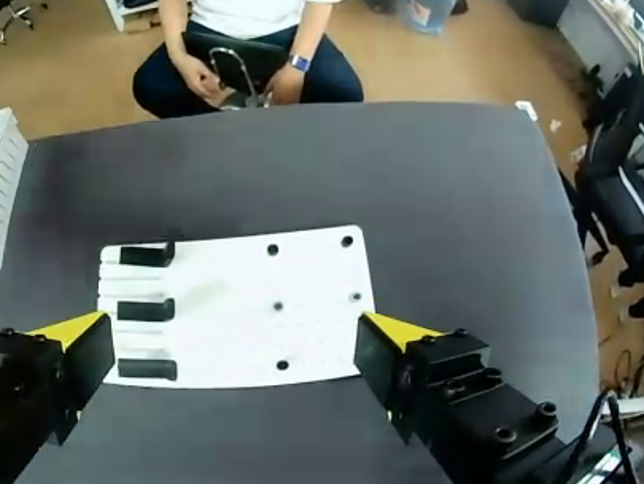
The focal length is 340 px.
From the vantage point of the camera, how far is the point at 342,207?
1.279ft

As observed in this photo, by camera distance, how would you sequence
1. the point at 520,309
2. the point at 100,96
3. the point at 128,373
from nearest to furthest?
the point at 128,373 < the point at 520,309 < the point at 100,96

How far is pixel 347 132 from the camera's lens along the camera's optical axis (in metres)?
0.42

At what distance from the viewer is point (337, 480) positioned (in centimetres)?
29.3

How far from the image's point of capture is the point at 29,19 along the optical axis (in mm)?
1358

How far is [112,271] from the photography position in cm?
32.3

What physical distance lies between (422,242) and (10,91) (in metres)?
2.31

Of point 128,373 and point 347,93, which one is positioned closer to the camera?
point 128,373

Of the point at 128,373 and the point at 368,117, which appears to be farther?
the point at 368,117

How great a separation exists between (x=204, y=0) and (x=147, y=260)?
0.73 metres

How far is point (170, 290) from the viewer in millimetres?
327

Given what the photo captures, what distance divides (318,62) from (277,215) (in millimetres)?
632

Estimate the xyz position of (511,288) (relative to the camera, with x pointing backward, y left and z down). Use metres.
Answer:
(-0.383, -0.247, 0.066)

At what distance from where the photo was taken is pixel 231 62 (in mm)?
786

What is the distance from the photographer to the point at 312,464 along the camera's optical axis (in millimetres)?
296

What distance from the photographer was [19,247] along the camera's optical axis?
12.42 inches

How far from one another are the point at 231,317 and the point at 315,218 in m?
0.14

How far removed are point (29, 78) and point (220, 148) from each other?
199.2cm

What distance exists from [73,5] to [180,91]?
2047mm

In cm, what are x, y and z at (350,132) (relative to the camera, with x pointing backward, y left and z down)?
(-42.6, -4.1, -14.0)

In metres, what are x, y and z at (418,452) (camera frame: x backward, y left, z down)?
(-0.311, -0.120, 0.233)

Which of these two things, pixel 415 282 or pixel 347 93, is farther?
pixel 347 93

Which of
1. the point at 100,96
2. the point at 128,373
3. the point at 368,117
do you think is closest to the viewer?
the point at 128,373
